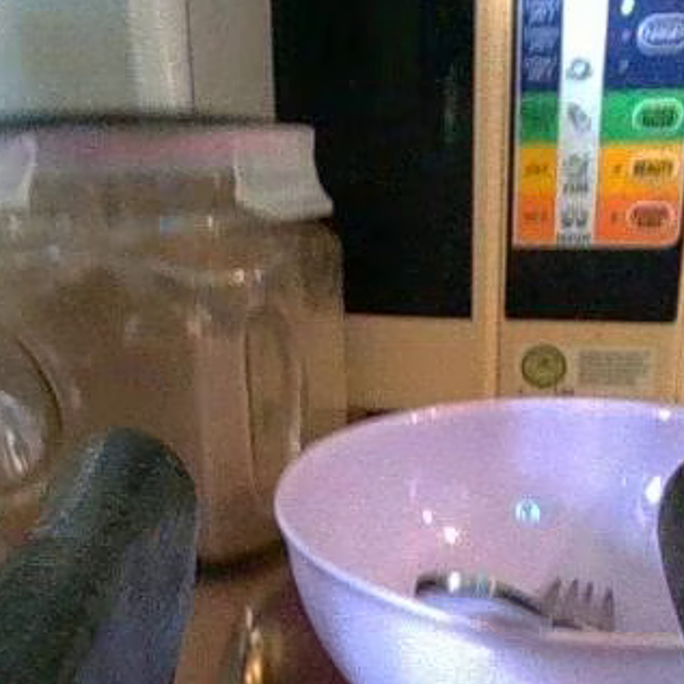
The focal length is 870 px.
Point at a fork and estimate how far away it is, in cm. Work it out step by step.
Pixel: (570, 600)
Edge pixels: (540, 598), (612, 608)
Apparent span = sqrt((612 - 540)**2 + (608 - 598)**2) = 73 px
Physical span ~ 2.1 cm
Depth = focal length * physical span / apparent span = 870 * 2.1 / 73 = 25.0 cm
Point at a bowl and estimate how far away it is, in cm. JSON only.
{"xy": [518, 490], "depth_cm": 26.4}
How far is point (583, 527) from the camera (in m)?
0.26
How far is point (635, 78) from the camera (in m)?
0.33
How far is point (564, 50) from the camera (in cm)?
33.4
